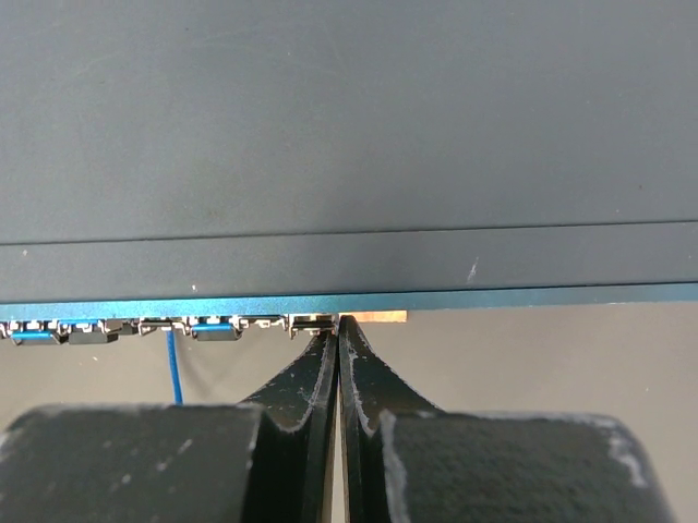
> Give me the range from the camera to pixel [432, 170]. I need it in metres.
0.110 metres
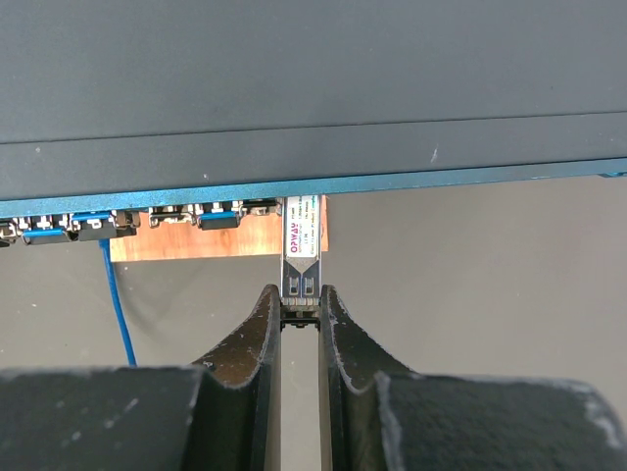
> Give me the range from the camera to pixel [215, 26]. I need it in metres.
0.113 metres
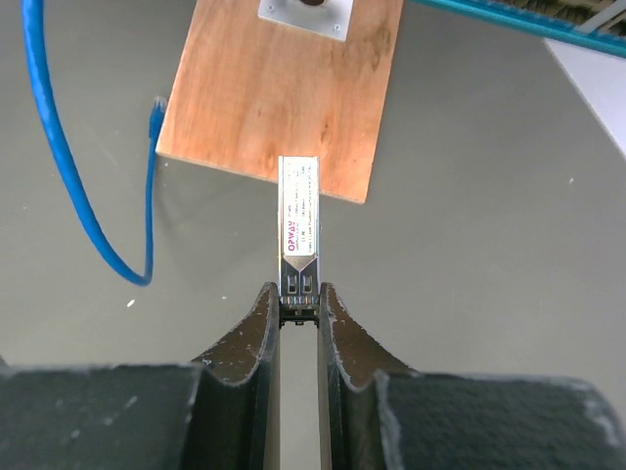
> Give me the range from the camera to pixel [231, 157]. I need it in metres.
0.392 metres
